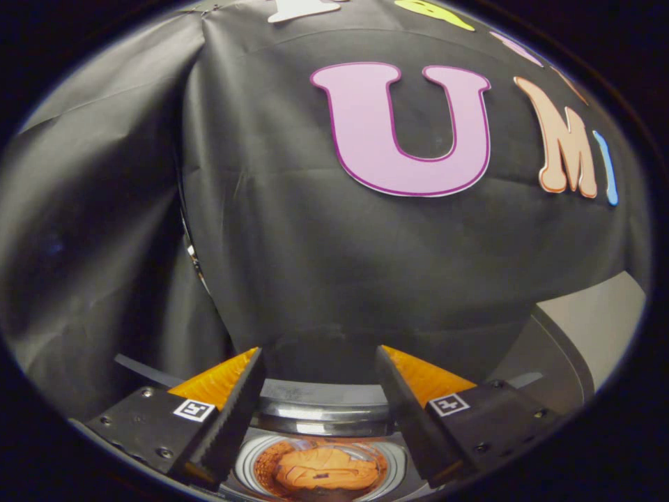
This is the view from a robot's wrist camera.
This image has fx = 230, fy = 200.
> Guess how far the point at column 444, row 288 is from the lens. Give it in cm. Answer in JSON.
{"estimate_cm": 36.9}
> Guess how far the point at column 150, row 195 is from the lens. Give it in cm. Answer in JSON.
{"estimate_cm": 26.7}
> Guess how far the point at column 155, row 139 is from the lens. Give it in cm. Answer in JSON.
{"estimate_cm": 23.3}
